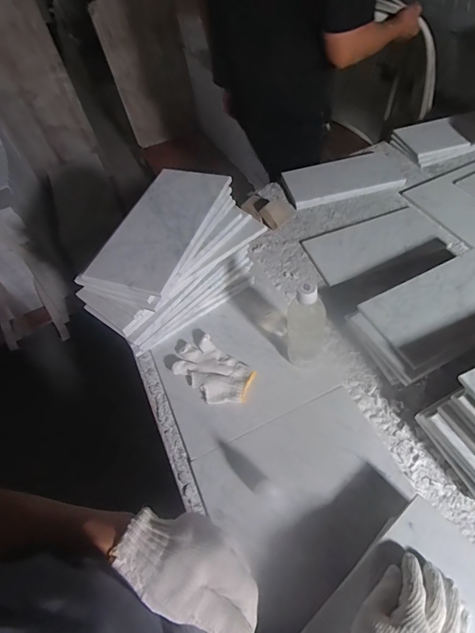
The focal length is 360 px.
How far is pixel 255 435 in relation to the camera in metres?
0.63

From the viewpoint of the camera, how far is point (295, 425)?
24.93 inches

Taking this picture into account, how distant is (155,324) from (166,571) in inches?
17.50

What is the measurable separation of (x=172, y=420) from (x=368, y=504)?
14.03 inches

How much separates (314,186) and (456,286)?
0.50 meters

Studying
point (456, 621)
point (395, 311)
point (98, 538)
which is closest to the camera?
point (98, 538)

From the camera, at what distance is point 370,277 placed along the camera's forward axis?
789mm

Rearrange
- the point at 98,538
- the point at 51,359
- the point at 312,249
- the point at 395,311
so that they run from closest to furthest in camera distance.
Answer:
the point at 98,538 < the point at 395,311 < the point at 312,249 < the point at 51,359

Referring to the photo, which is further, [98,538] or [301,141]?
[301,141]

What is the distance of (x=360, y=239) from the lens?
85.4 cm

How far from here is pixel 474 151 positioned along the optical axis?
1.02 meters

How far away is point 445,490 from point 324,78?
108.3 centimetres

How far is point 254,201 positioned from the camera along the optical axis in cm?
97.2

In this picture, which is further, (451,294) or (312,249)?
(312,249)

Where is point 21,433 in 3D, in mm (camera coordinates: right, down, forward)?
(-1103, 598, 1836)

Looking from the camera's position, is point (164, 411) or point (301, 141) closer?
point (164, 411)

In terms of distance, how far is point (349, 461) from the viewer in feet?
1.91

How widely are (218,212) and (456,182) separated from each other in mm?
667

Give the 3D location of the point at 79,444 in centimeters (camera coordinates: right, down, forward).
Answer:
(-86.4, 70.2, 197.3)

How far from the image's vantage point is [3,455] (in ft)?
5.93

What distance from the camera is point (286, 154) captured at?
1197 millimetres

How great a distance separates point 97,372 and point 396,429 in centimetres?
164.4

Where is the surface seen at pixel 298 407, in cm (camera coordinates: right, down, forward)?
(11.0, 16.4, 65.1)
